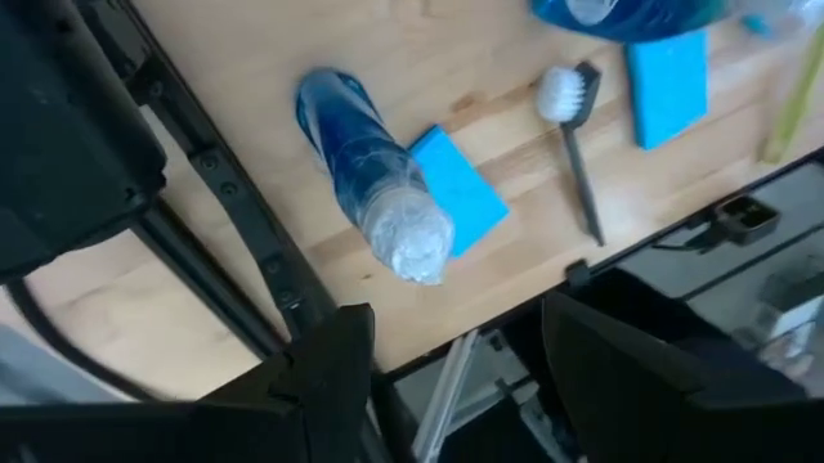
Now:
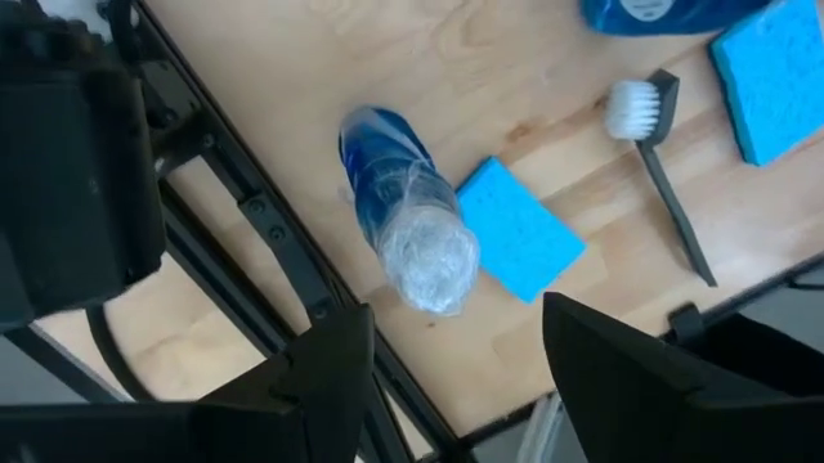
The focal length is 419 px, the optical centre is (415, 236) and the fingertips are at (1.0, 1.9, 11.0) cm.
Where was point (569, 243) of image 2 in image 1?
[496, 206]
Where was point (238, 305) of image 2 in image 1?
[183, 259]
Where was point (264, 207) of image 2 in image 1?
[217, 163]
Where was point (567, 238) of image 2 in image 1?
[494, 202]
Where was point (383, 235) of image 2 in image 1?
[368, 211]
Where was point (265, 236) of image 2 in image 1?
[217, 191]
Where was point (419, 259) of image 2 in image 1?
[405, 237]
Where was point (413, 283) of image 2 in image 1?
[400, 259]
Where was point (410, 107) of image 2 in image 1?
[365, 70]
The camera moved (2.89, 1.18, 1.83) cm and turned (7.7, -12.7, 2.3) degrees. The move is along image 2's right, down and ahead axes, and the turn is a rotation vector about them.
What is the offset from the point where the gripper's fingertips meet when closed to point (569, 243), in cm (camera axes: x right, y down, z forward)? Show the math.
Match in image 1: (496, 206)
Lens distortion: small
Without the rotation = (496, 206) rotated by (-7.7, 12.7, -2.3) degrees = (598, 257)
Shift in x = 598 − 569 = 29 px
Pixels from centre = 598 − 415 = 183 px
Depth = (focal length × move right − pixels from centre × move ahead) / shift = (419 × 2.89 − 183 × 1.83) / 29 = (1210.91 − 334.89) / 29 = 876.02 / 29 = 30.2 cm
Right of the camera = (x − centre x) × depth / focal length = (569 − 415) × 30.2 / 419 = 11.1 cm
Down from the camera = (y − centre y) × depth / focal length = (243 − 236) × 30.2 / 419 = 0.5 cm
From the fingertips = (right, down, depth) − fingertips = (11.1, 0.5, 30.2) − (1.0, 1.9, 11.0) = (10.1, -1.4, 19.2) cm
Between the fingers? no
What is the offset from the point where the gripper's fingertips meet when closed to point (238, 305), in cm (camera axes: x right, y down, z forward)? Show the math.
Match in image 1: (183, 259)
Lens distortion: small
Without the rotation = (183, 259) rotated by (-7.7, 12.7, -2.3) degrees = (292, 319)
Shift in x = 292 − 238 = 54 px
Pixels from centre = 292 − 415 = -123 px
Depth = (focal length × move right − pixels from centre × move ahead) / shift = (419 × 2.89 − (-123) × 1.83) / 54 = (1210.91 − (-225.09)) / 54 = 1436 / 54 = 26.6 cm
Right of the camera = (x − centre x) × depth / focal length = (238 − 415) × 26.6 / 419 = -11.2 cm
Down from the camera = (y − centre y) × depth / focal length = (305 − 236) × 26.6 / 419 = 4.4 cm
From the fingertips = (right, down, depth) − fingertips = (-11.2, 4.4, 26.6) − (1.0, 1.9, 11.0) = (-12.2, 2.5, 15.6) cm
Between the fingers? no
